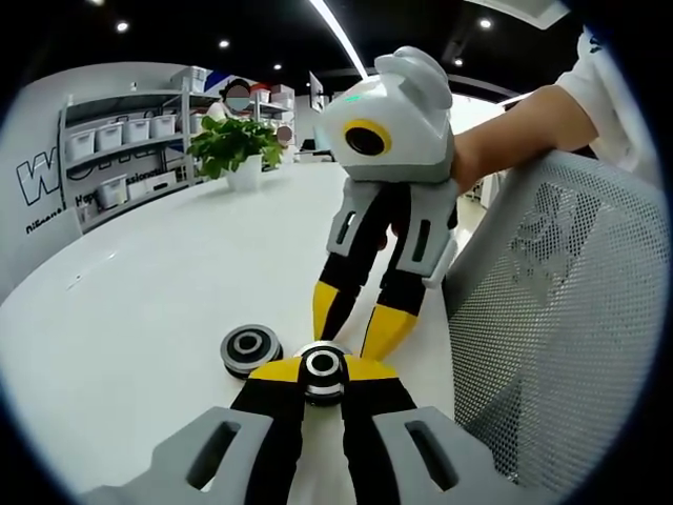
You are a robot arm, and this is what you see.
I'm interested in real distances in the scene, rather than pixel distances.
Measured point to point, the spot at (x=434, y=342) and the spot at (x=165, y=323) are 240 millimetres apart.
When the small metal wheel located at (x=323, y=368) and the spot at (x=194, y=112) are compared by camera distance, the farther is the spot at (x=194, y=112).
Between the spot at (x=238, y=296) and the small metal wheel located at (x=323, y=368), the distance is 128 millimetres.
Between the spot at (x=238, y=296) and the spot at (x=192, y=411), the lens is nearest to the spot at (x=192, y=411).
